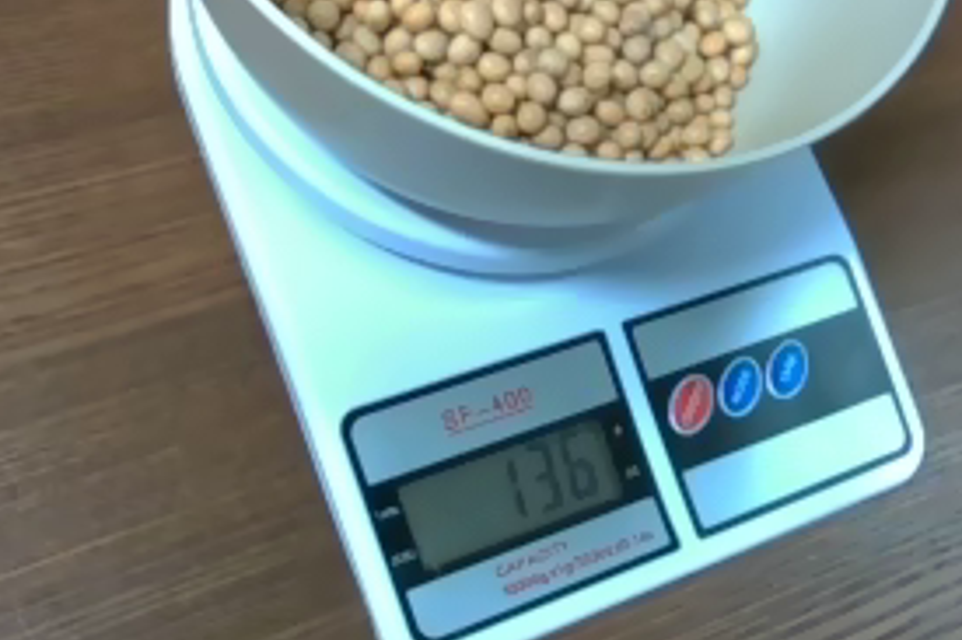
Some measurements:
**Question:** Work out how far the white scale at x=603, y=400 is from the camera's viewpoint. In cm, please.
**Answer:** Its depth is about 27.1 cm.

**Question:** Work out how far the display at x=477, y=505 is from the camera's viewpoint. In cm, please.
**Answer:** Its depth is about 25.8 cm.

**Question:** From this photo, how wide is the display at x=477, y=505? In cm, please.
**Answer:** Around 2.0 cm, I'd say.

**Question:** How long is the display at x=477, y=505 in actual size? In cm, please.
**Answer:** That's around 5.1 cm.

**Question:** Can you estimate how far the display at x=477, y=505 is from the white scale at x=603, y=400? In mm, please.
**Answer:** My estimate is 40 mm.

